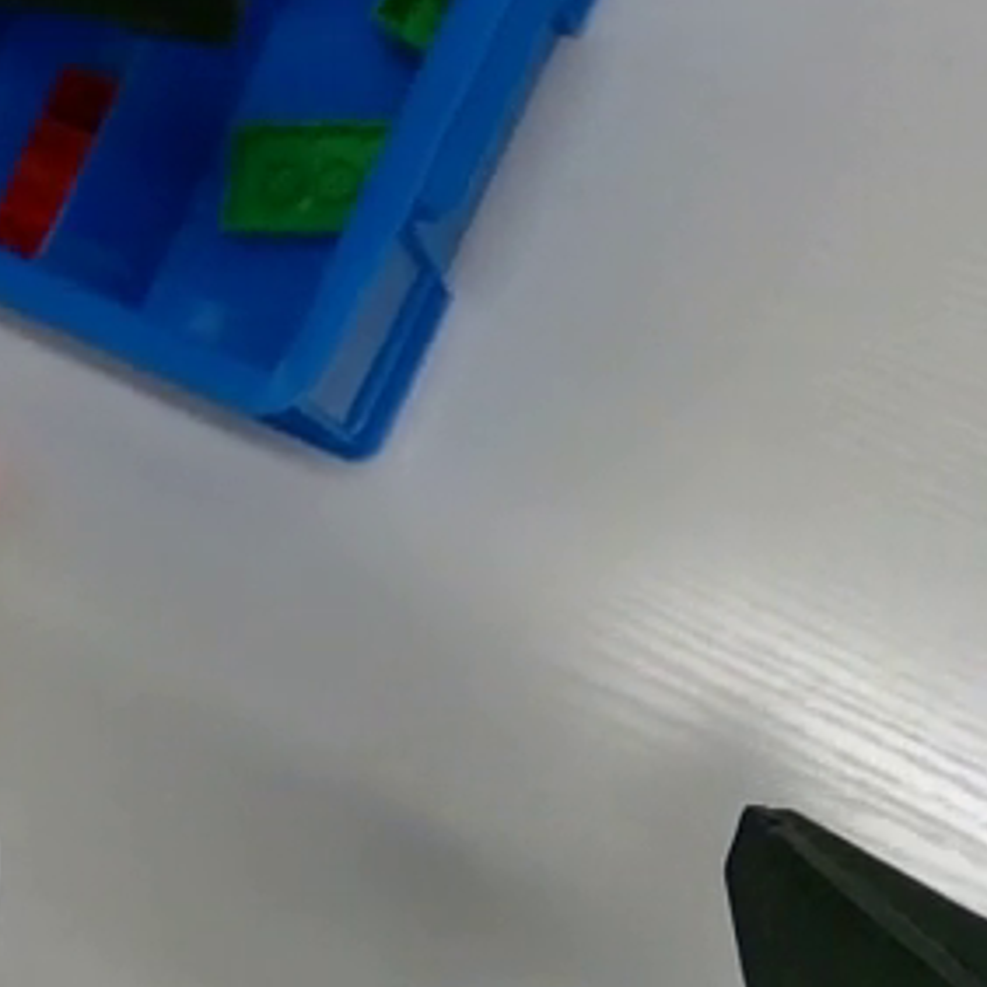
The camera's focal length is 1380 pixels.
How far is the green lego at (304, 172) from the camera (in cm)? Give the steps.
True size ≈ 3.2 cm
Opposite edges: (304, 124), (304, 232)
Apparent size = 232 − 124 = 108 px
Distance = focal length × true size ÷ apparent size = 1380 × 3.2 ÷ 108 = 40.9 cm
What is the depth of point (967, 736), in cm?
34.8
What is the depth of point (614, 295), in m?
0.377
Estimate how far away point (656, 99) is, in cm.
37.8
